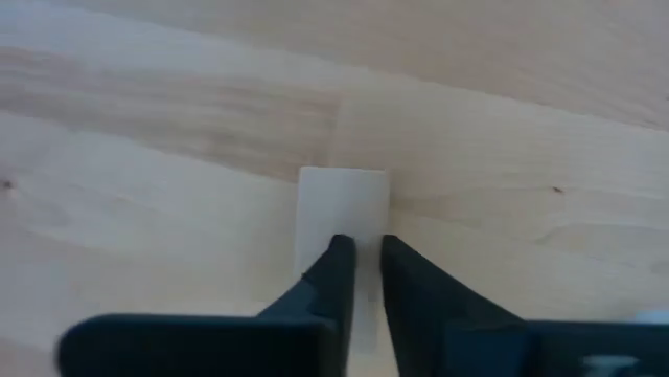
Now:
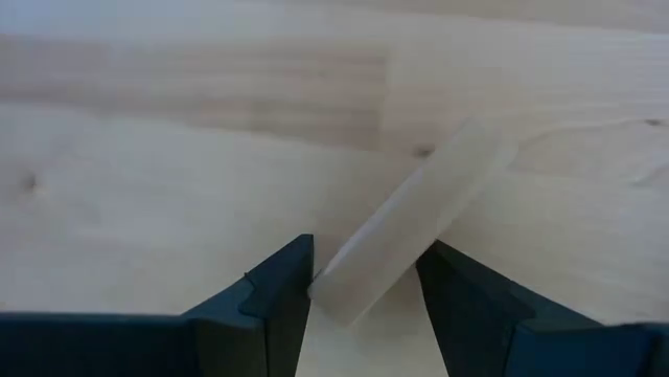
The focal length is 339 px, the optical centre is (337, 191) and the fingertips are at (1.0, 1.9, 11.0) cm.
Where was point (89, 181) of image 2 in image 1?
[62, 189]
